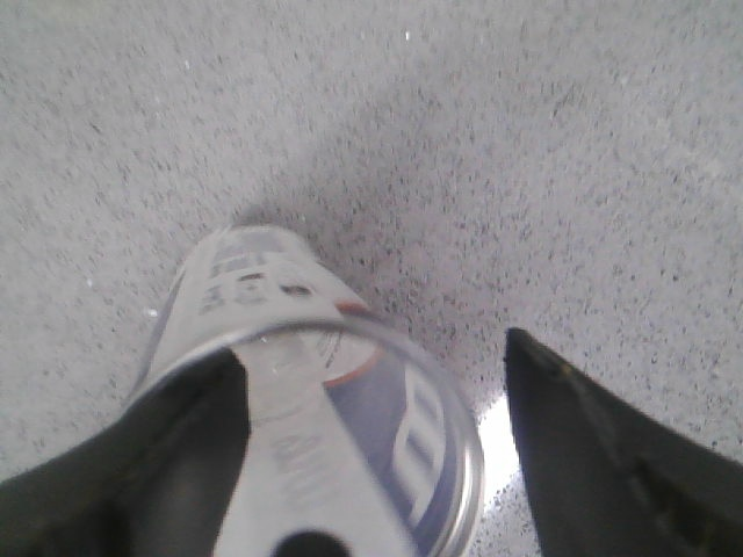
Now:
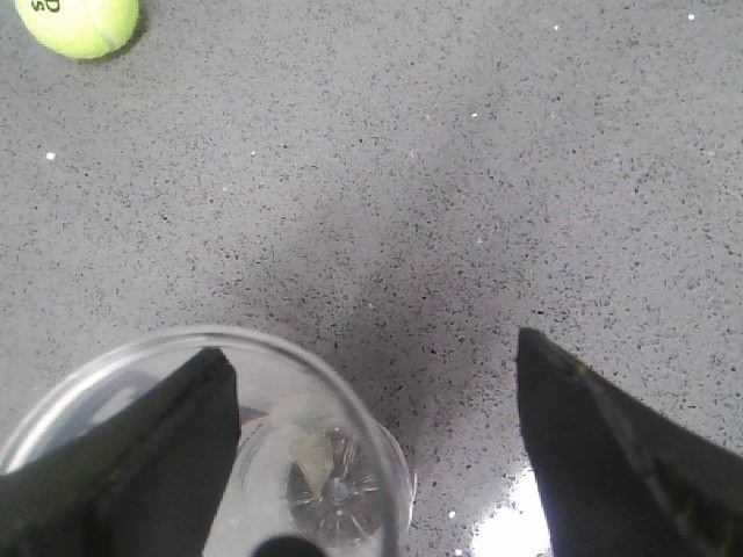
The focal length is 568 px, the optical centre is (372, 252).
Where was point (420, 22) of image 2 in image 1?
out of view
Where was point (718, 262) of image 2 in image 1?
[624, 180]
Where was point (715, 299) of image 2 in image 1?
[620, 213]
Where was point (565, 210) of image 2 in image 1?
[490, 131]
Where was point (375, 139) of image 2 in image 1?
[311, 59]
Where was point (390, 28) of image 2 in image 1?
out of view
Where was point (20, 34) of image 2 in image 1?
out of view
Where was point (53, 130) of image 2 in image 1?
out of view
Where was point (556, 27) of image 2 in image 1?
out of view
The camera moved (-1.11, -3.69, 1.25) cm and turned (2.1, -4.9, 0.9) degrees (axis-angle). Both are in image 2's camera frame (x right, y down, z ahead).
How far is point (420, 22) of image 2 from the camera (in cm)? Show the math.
Match in image 1: out of view, so can't triangulate
Depth by eye ≈ 35.8 cm
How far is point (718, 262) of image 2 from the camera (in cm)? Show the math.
Match in image 1: (624, 180)
Lens distortion: small
With the camera's turn undone = (624, 180) rotated by (-2.1, 4.9, -0.9) degrees = (682, 194)
Parallax in y = 194 - 262 = -68 px
Pixels from centre = 194 - 252 = -58 px
Depth = (focal length · move down - pixels from centre · move ahead) / parallax = (568 · (-3.69) - (-58) · 1.25) / (-68) = (-2095.92 - (-72.5)) / (-68) = -2023.42 / (-68) = 29.8 cm
